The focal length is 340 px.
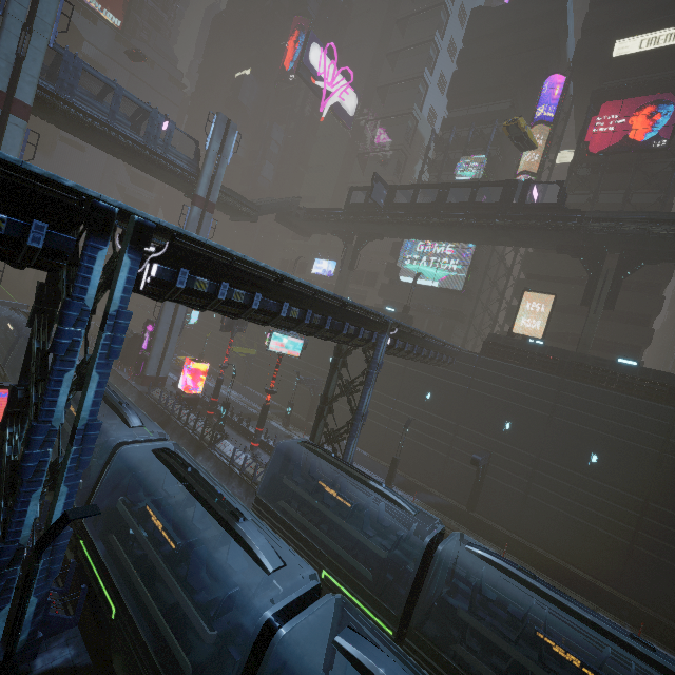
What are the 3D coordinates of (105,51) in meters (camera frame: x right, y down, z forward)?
(-51.36, -63.53, 74.88)

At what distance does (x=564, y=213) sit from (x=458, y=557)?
25.9m

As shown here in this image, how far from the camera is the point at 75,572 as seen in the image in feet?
38.8

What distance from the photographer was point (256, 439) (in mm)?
24922

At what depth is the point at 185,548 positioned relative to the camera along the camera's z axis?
894 centimetres

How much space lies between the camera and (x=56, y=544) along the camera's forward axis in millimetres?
8719

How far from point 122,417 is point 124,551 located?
4673mm

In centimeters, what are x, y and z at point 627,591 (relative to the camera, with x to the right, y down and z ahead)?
(1793, 1571, 2091)

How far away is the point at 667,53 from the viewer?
1282 inches

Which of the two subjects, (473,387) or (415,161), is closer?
(473,387)

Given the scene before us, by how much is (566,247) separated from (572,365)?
35.4ft

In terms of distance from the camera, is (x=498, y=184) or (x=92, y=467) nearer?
(x=92, y=467)

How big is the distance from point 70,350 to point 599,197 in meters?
45.3

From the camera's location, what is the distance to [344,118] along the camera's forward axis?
5969 centimetres

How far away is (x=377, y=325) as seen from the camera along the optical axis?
57.8ft

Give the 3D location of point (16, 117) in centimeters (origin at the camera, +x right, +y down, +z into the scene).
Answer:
(-2107, -1443, 2214)

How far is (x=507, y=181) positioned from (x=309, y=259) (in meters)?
38.9

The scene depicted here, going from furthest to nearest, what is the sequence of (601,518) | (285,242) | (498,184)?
(285,242) > (498,184) > (601,518)

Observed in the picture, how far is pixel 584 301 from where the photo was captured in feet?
90.1

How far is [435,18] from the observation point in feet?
181

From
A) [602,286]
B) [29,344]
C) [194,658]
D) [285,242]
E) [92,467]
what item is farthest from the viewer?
[285,242]

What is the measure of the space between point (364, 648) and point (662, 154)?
4609 centimetres

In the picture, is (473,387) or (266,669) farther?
(473,387)
